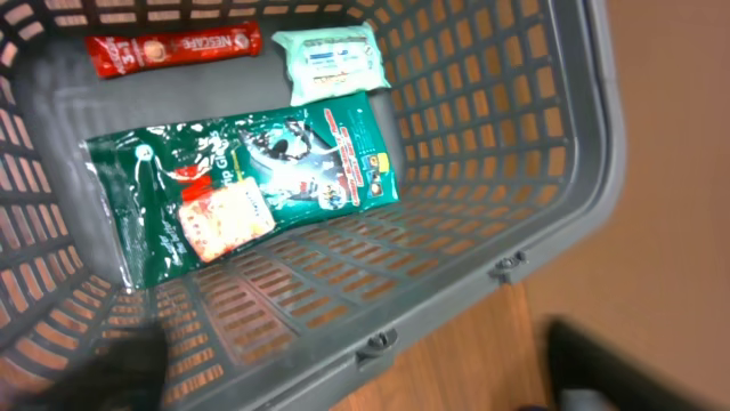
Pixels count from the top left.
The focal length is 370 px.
(1) Which is closer to where the photo was taken from, the green packet at (x=213, y=182) or the basket at (x=292, y=320)?
Solution: The basket.
(2) will need to grip the green packet at (x=213, y=182), how wide is it
Measure in m. Roughly is fine.
Solution: 0.13m.
(3) How long is the green packet at (x=213, y=182) at its longest point? Measure in m. Roughly is fine.
Solution: 0.28m.
